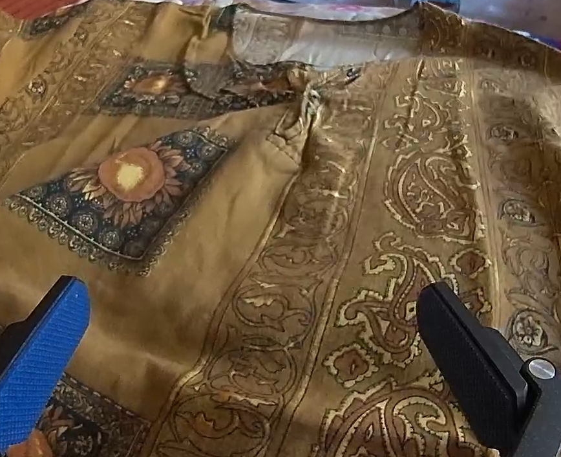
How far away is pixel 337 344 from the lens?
0.469 ft

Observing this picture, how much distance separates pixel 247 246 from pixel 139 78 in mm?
218

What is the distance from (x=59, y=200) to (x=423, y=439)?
0.613 ft

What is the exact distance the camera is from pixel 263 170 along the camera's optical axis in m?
0.205

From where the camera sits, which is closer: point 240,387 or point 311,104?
point 240,387

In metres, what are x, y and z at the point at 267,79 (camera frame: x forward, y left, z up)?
(0.288, 0.009, 0.113)

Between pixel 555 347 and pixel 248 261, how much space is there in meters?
0.139

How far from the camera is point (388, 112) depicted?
248 mm

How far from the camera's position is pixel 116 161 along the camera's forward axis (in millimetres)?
194

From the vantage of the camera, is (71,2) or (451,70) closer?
(451,70)

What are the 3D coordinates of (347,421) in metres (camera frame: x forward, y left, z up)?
(0.121, -0.023, -0.065)

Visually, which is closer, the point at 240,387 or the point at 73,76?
the point at 240,387

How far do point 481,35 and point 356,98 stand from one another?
0.166 meters

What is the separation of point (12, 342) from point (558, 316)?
0.190 metres

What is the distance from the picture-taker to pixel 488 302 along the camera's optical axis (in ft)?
0.471

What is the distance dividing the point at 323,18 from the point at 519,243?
28.5 cm

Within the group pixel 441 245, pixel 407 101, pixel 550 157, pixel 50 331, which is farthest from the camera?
pixel 407 101

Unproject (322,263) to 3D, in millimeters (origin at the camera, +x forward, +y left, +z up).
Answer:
(170, -18, -15)

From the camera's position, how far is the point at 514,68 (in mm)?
292

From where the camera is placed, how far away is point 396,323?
0.477 feet

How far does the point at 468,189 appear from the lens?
194mm

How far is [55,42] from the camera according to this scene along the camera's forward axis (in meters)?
0.299

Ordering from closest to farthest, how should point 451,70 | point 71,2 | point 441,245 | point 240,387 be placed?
point 240,387 < point 441,245 < point 451,70 < point 71,2
